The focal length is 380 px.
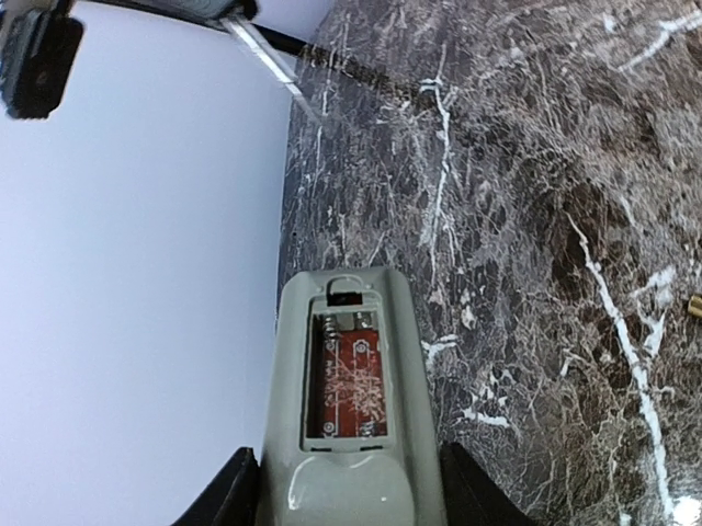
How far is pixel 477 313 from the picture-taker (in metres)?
0.243

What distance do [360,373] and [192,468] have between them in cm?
51.2

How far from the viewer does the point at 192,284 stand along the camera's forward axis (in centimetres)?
55.2

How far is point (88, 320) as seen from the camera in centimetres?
45.8

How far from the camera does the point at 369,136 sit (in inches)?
16.05

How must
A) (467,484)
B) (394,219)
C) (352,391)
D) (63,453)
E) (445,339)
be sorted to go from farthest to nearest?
(63,453), (394,219), (445,339), (352,391), (467,484)

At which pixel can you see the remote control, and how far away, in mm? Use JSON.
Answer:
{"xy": [348, 329], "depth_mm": 121}

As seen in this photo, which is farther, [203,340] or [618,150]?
[203,340]

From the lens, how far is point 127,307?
0.494 m

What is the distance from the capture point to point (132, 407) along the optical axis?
459mm

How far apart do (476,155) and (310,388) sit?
228 mm

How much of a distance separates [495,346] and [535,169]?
0.118 m

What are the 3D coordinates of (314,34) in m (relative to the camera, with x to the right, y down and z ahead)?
(-0.055, -0.460, 0.655)

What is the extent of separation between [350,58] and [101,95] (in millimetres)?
449

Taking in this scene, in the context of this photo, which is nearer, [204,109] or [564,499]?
[564,499]

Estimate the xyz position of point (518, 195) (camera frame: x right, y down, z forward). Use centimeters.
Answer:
(11.6, -4.5, 22.6)

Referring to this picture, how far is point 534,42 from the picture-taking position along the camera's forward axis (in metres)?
0.217

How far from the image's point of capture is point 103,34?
0.557m
